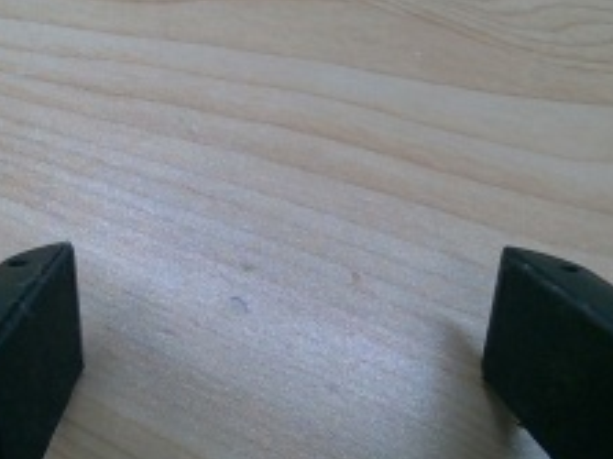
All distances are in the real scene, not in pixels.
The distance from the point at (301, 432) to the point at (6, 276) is 2.9 inches.
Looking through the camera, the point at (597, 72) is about 7.0 inches away.
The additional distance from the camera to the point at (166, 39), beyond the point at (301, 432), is 1.8 inches.
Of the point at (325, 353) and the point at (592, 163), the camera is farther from the point at (592, 163).
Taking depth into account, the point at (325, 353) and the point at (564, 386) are 2.3 inches apart.
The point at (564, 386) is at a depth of 3.5 inches.
